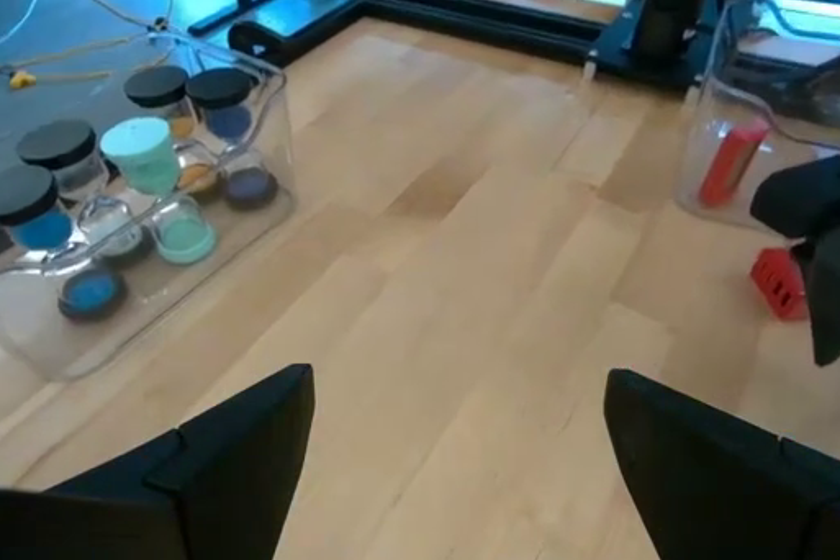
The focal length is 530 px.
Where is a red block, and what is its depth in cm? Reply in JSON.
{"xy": [778, 279], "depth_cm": 35.0}
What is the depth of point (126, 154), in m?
0.331
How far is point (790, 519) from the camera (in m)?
0.060
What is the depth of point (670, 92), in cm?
53.6
